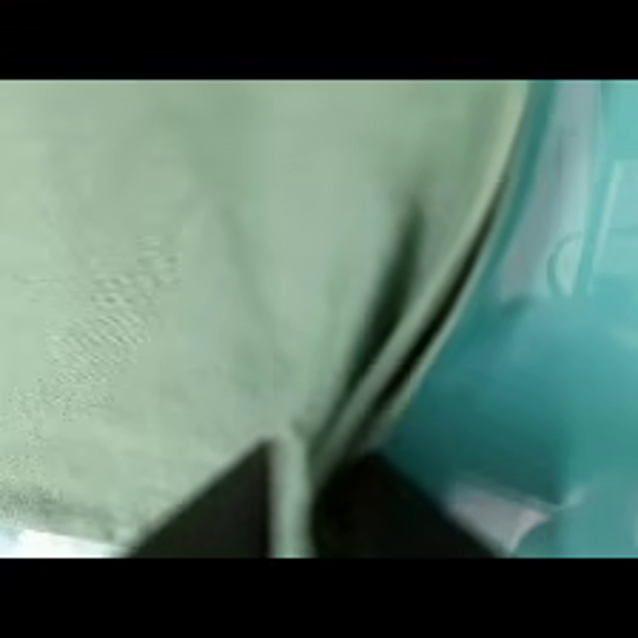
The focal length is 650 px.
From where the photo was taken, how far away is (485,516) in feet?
0.454

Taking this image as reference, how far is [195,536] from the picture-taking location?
0.111 meters
